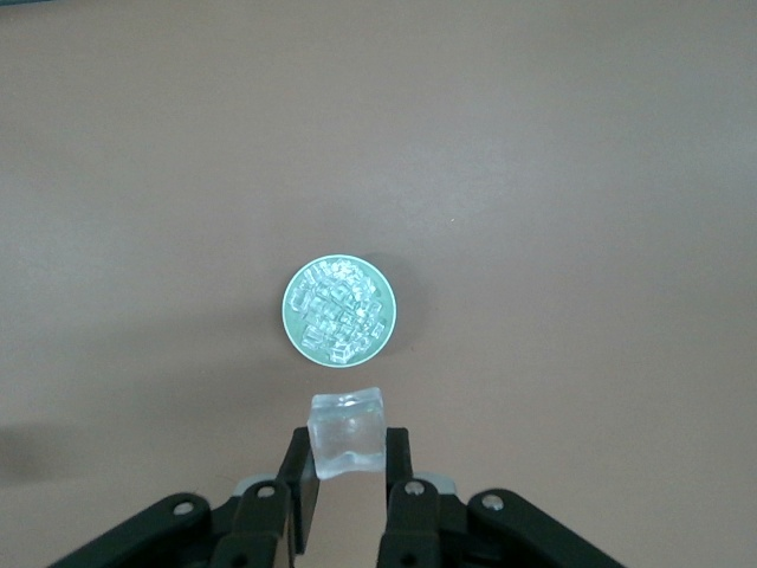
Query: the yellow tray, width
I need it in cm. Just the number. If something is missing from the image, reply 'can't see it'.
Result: can't see it
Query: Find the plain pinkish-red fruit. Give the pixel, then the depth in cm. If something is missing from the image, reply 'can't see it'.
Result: can't see it
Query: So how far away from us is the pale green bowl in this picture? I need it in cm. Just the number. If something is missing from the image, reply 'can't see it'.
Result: 55.0
